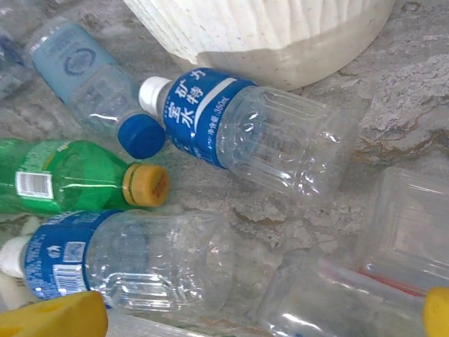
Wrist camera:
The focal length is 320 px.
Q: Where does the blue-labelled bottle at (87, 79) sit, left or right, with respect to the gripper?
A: left
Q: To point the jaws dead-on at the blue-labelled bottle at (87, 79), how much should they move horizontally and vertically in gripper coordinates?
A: left by 0.134 m; up by 0.039 m
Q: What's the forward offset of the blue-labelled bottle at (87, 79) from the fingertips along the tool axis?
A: 0.187 m
